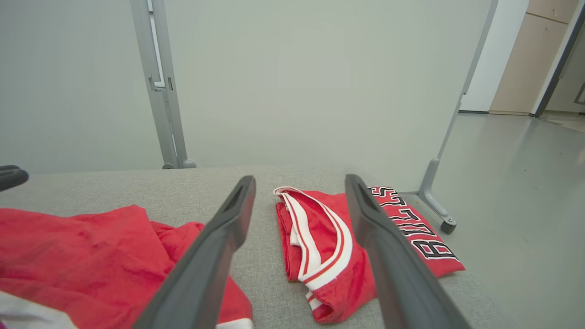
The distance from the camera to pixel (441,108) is 0.790m.
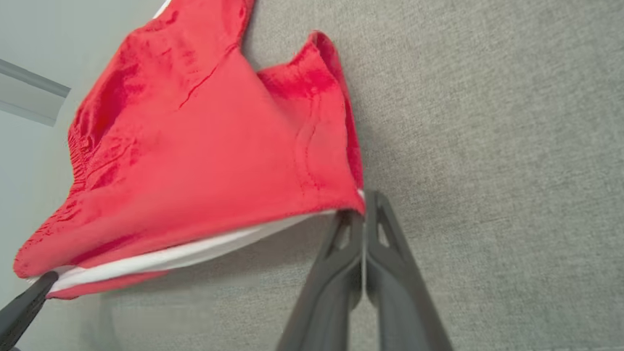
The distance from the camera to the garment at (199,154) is 0.249m.
